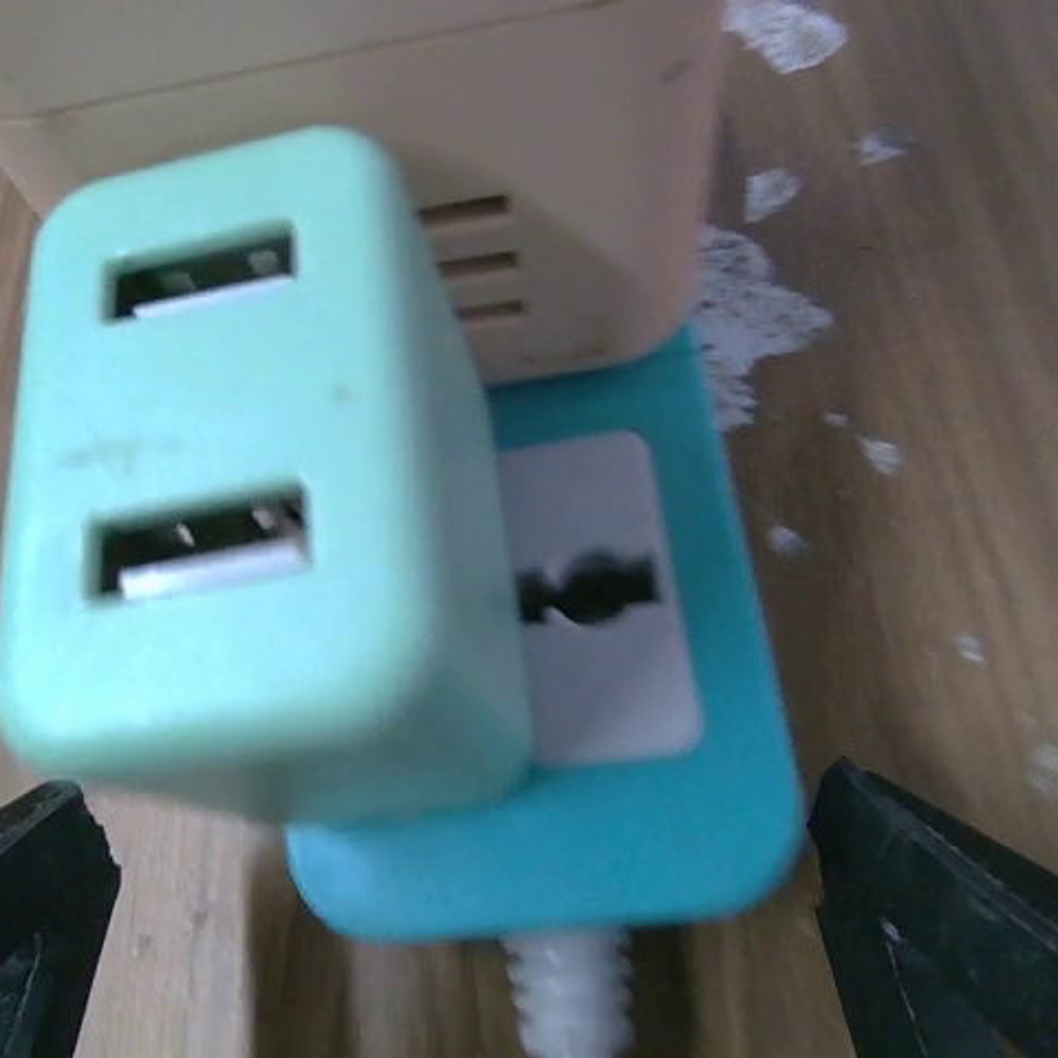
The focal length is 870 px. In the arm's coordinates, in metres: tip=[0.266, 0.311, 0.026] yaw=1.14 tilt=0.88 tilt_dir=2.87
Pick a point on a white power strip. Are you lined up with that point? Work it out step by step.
White power strip: at (613, 682)
Going straight down, the gripper lands at: (461, 828)
Offset right in the picture ≈ 0.019 m
Offset up in the picture ≈ 0.012 m
Picture right, in the arm's axes = (cos(yaw), sin(yaw)) = (cos(1.14), sin(1.14)) = (0.418, 0.909)
Picture up, in the arm's axes = (-sin(yaw), cos(yaw)) = (-0.909, 0.418)
Move = offset right · picture right + offset up · picture up = 0.019 · (0.418, 0.909) + 0.012 · (-0.909, 0.418) = (-0.003, 0.022) m
Target = tip + move = (0.266, 0.311) + (-0.003, 0.022) = (0.263, 0.333) m
Distance to move = √((-0.003)² + 0.022²) = 0.022 m
Lined up (within 0.02 m)? 0.022 ≥ 0.02, so no
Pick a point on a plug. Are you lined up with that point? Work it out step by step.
Plug: at (261, 605)
Going straight down, the gripper lands at: (461, 828)
Offset right in the picture ≈ 0.002 m
Offset up in the picture ≈ 0.007 m
Picture right, in the arm's axes = (cos(yaw), sin(yaw)) = (cos(1.14), sin(1.14)) = (0.418, 0.909)
Picture up, in the arm's axes = (-sin(yaw), cos(yaw)) = (-0.909, 0.418)
Move = offset right · picture right + offset up · picture up = 0.002 · (0.418, 0.909) + 0.007 · (-0.909, 0.418) = (-0.006, 0.005) m
Target = tip + move = (0.266, 0.311) + (-0.006, 0.005) = (0.260, 0.316) m
Distance to move = √((-0.006)² + 0.005²) = 0.008 m
Lined up (within 0.02 m)? 0.008 < 0.02, so yes
